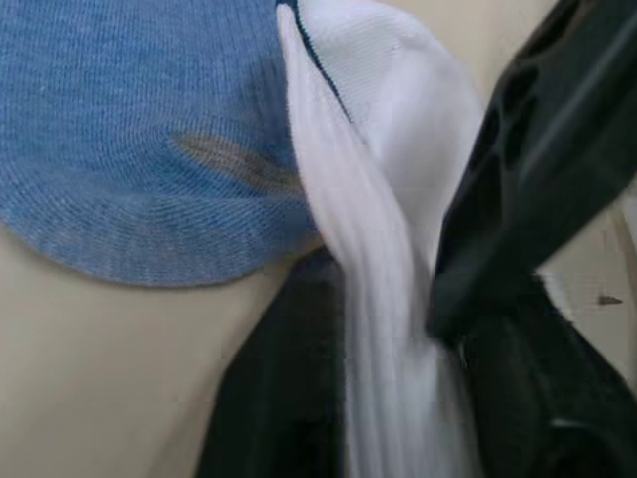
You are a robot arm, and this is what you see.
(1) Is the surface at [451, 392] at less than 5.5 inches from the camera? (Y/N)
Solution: Y
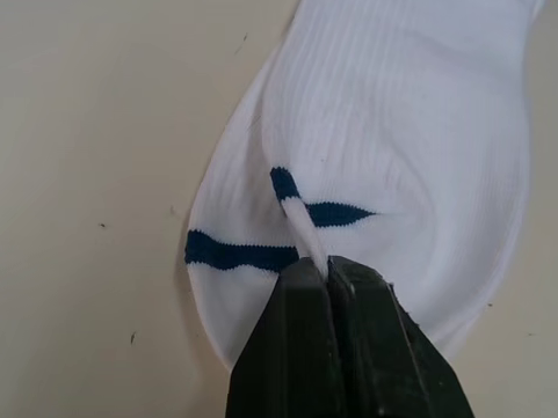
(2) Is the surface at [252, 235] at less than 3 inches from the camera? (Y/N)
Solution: N
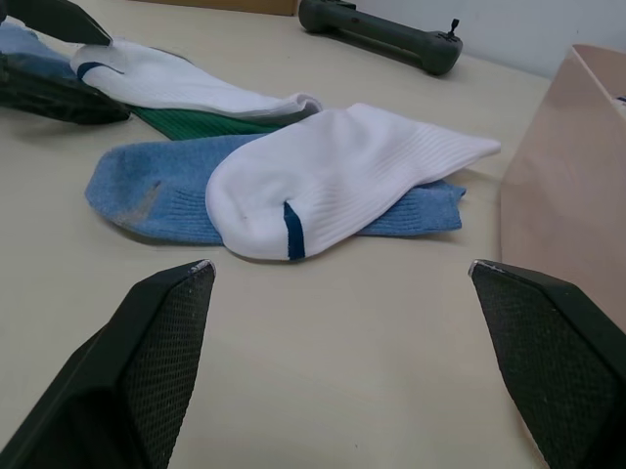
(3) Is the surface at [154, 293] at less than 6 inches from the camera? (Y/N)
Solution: Y
